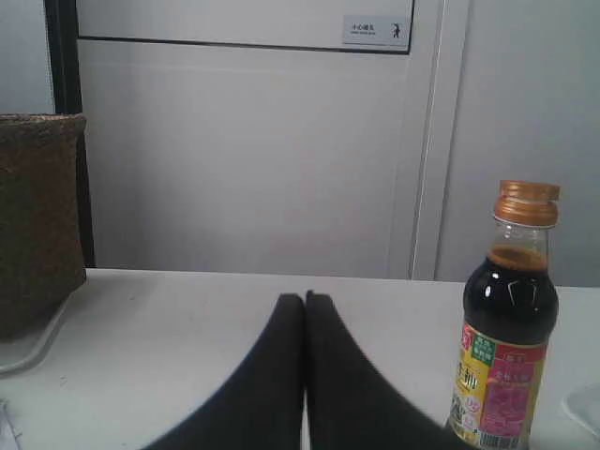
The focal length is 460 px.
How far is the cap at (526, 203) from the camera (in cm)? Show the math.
Actual span ≈ 2.9 cm
Edge pixels: (524, 224), (529, 182)
Span in the image = sqrt((529 - 524)^2 + (224 - 182)^2) = 42 px
Depth = focal length * actual span / span in the image = 460 * 2.9 / 42 = 31.8 cm
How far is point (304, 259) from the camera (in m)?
1.174
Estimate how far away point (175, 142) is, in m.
1.111
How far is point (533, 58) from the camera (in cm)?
103.7
